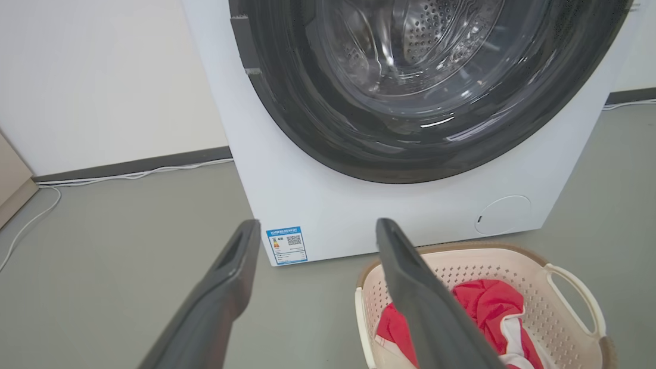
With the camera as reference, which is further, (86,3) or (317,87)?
(86,3)

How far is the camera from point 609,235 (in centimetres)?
64.5

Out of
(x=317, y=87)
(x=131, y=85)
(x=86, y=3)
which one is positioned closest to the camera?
(x=317, y=87)

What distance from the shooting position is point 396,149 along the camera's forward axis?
46.3 centimetres

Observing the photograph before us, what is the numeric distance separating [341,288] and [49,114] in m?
1.061

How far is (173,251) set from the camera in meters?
0.724

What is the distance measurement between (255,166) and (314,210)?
0.136 m

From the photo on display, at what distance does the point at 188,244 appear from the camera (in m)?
0.744

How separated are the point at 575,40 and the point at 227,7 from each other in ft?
1.473

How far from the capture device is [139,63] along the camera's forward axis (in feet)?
2.769

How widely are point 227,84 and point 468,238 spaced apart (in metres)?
0.555

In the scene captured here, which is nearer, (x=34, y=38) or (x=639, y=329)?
(x=639, y=329)

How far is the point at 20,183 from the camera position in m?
0.988

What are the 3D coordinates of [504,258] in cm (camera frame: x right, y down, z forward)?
(29.3, 12.2, 47.4)

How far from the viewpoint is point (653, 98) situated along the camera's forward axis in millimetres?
1091

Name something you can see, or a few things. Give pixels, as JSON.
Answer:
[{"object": "white cable", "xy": [20, 229]}, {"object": "basket", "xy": [575, 313]}]

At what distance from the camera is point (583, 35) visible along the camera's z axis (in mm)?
391

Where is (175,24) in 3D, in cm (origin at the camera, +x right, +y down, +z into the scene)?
(-40.2, -42.3, 79.2)
